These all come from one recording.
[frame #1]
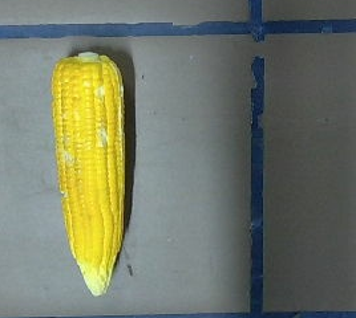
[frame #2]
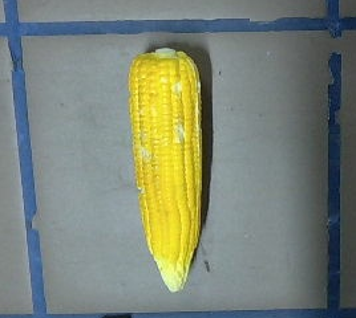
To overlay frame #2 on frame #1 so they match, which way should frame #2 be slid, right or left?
left
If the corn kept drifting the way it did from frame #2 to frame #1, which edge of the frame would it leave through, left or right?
left
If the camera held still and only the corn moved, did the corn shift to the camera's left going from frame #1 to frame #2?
no
